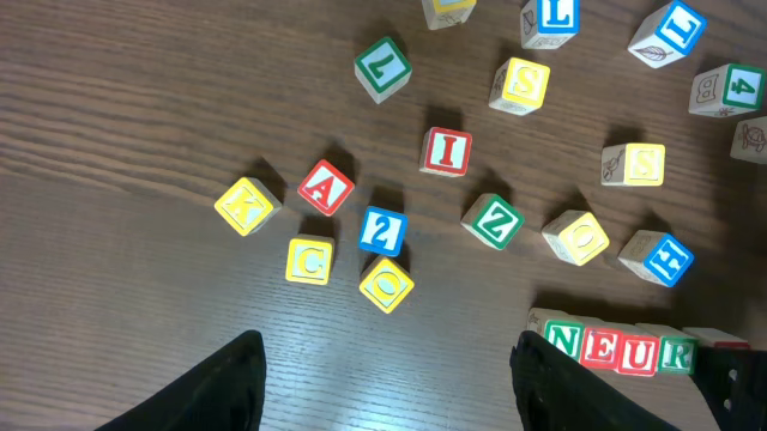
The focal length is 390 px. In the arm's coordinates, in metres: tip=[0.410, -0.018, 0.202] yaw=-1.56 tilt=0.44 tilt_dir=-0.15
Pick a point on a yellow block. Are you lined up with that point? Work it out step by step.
Yellow block: at (387, 285)
Going straight down, the gripper lands at: (364, 252)
Gap right in the image ≈ 0.017 m
Gap up in the image ≈ -0.020 m
Image right, in the arm's axes = (cos(yaw), sin(yaw)) = (cos(-1.56), sin(-1.56)) = (0.011, -1.000)
Image up, in the arm's axes = (-sin(yaw), cos(yaw)) = (1.000, 0.011)
Move = gap right × image right + gap up × image up = 0.017 × (0.011, -1.000) + (-0.020) × (1.000, 0.011) = (-0.020, -0.017) m
Goal = tip + move = (0.410, -0.018) + (-0.020, -0.017) = (0.390, -0.035) m
Distance to move = √((-0.020)² + (-0.017)²) = 0.026 m
Lined up (within 0.02 m)? 0.026 ≥ 0.02, so no
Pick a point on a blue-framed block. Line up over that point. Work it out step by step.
Blue-framed block: at (376, 247)
Going straight down, the gripper lands at: (364, 252)
Gap right in the image ≈ 0.008 m
Gap up in the image ≈ 0.007 m
Image right, in the arm's axes = (cos(yaw), sin(yaw)) = (cos(-1.56), sin(-1.56)) = (0.011, -1.000)
Image up, in the arm's axes = (-sin(yaw), cos(yaw)) = (1.000, 0.011)
Move = gap right × image right + gap up × image up = 0.008 × (0.011, -1.000) + 0.007 × (1.000, 0.011) = (0.007, -0.008) m
Goal = tip + move = (0.410, -0.018) + (0.007, -0.008) = (0.417, -0.026) m
Distance to move = √(0.007² + (-0.008)²) = 0.011 m
Lined up before moving (within 0.02 m)? 0.011 < 0.02, so yes
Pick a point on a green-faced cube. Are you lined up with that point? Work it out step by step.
Green-faced cube: at (381, 66)
Going straight down, the gripper lands at: (364, 252)
Gap right in the image ≈ 0.009 m
Gap up in the image ≈ 0.132 m
Image right, in the arm's axes = (cos(yaw), sin(yaw)) = (cos(-1.56), sin(-1.56)) = (0.011, -1.000)
Image up, in the arm's axes = (-sin(yaw), cos(yaw)) = (1.000, 0.011)
Move = gap right × image right + gap up × image up = 0.009 × (0.011, -1.000) + 0.132 × (1.000, 0.011) = (0.132, -0.008) m
Goal = tip + move = (0.410, -0.018) + (0.132, -0.008) = (0.542, -0.026) m
Distance to move = √(0.132² + (-0.008)²) = 0.132 m
Lined up (within 0.02 m)? 0.132 ≥ 0.02, so no
